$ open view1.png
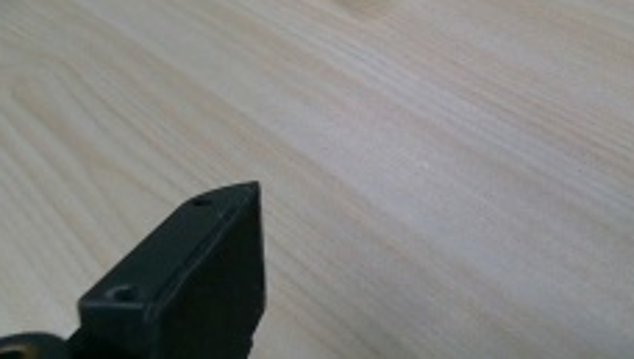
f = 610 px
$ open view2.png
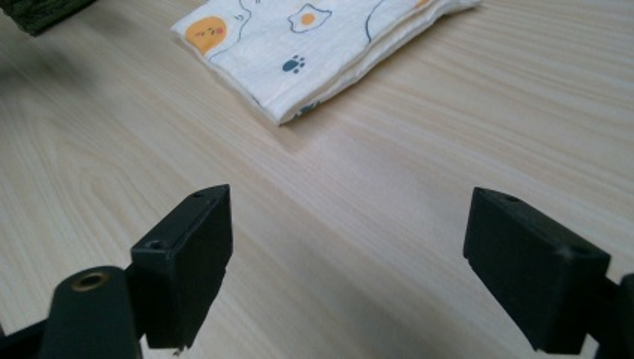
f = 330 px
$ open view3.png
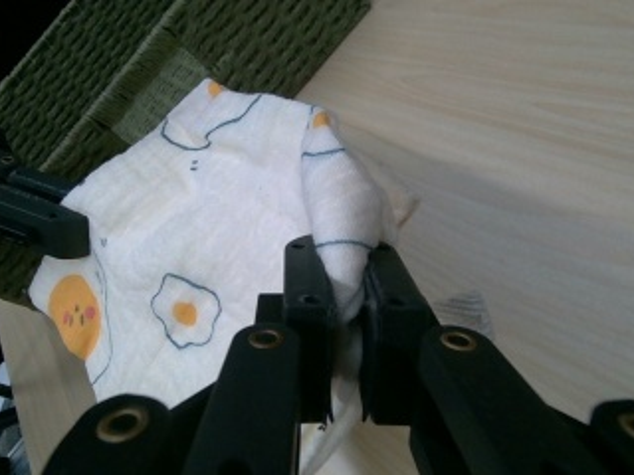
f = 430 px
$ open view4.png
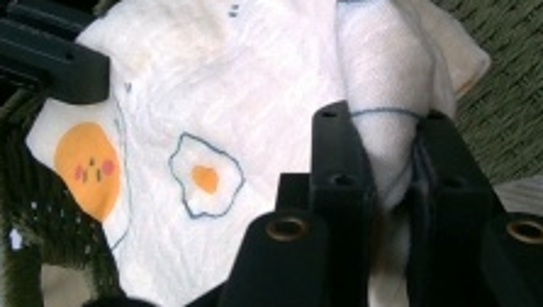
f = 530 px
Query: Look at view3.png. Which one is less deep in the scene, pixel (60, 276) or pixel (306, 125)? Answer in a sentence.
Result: Of pixel (60, 276) and pixel (306, 125), the lower depth value goes to pixel (306, 125).
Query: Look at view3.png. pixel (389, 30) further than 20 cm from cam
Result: yes
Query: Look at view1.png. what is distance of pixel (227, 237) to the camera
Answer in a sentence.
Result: Seen from the camera, pixel (227, 237) lies at a depth of 8.3 cm.
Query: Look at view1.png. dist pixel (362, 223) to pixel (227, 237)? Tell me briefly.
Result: From pixel (362, 223) to pixel (227, 237) it is 6.9 cm.
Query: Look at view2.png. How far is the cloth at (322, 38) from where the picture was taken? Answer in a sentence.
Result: The picture puts the cloth at (322, 38) at a depth of 19.9 cm.
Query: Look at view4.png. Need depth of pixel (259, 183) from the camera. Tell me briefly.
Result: The range from the camera to pixel (259, 183) is 13.6 cm.
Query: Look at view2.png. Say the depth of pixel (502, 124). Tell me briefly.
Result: Pixel (502, 124) has a depth from the camera of 16.2 cm.
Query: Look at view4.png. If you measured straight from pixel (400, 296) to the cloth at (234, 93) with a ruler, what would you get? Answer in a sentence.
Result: In the real scene, pixel (400, 296) and the cloth at (234, 93) are separated by 8.3 cm, point to point.
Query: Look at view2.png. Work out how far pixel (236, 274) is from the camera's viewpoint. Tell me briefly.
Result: Looking through the camera, pixel (236, 274) is about 14.7 cm away.
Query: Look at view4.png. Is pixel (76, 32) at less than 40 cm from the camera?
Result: yes
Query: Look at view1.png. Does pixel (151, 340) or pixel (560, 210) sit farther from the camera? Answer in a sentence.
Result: Looking at pixel (151, 340) and pixel (560, 210), the one further back is pixel (560, 210).
